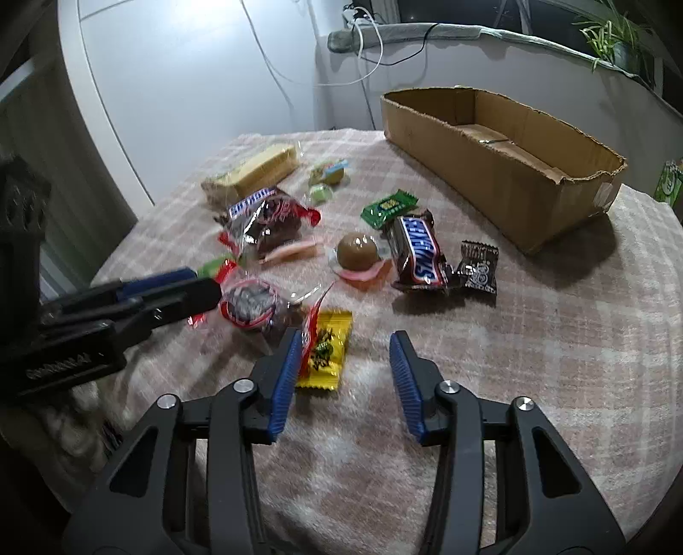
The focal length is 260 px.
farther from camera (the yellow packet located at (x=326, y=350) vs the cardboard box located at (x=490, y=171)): the cardboard box
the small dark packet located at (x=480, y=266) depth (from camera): 0.145 metres
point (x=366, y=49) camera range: 0.525 metres
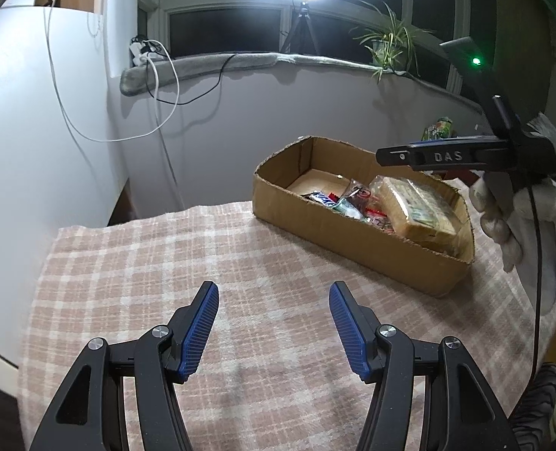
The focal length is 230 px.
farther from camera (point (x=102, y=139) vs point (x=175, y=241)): point (x=102, y=139)
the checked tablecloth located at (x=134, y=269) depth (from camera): 0.218 metres
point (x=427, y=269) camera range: 0.189 metres
